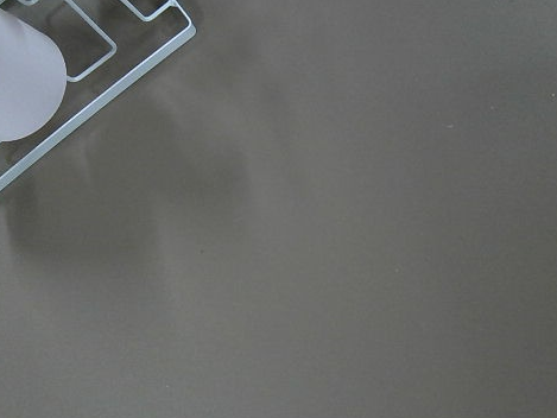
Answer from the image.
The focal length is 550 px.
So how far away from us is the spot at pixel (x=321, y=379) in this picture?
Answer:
38.6 cm or so.
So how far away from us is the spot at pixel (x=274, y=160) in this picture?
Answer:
It's 40.8 cm away.
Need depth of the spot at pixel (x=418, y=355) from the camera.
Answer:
The spot at pixel (x=418, y=355) sits about 38.1 cm away.
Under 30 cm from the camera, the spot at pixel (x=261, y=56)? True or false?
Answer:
false
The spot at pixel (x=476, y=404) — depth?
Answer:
It's 37.3 cm away.
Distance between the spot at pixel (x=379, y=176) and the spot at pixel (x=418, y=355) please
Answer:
~12.7 cm
